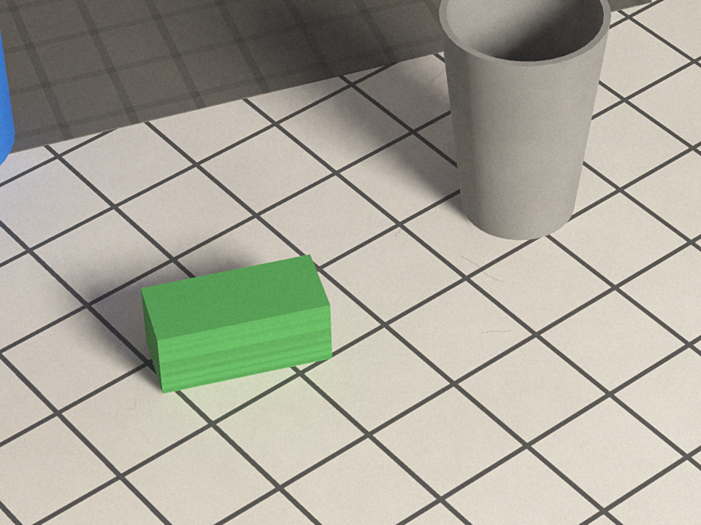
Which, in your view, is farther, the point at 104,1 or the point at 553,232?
the point at 104,1

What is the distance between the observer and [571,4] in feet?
3.481

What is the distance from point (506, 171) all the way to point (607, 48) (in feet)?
0.511

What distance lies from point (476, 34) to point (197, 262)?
15.7 cm

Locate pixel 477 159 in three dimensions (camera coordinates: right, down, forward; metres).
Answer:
(0.054, -0.044, 1.061)

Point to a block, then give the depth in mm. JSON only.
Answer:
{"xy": [236, 323], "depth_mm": 1009}

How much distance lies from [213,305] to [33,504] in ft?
0.362

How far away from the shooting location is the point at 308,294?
1021 mm

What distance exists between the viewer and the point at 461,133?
106.0 cm

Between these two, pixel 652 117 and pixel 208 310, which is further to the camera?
pixel 652 117

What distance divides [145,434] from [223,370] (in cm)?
4.3

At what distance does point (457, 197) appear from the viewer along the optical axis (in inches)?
43.72

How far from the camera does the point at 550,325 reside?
3.442 ft

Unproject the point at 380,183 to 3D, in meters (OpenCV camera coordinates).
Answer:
(0.013, -0.036, 1.118)

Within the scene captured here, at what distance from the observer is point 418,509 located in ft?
3.198

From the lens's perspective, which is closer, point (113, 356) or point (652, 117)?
point (113, 356)

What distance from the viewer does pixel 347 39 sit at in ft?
3.923

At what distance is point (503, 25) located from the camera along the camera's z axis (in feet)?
3.530
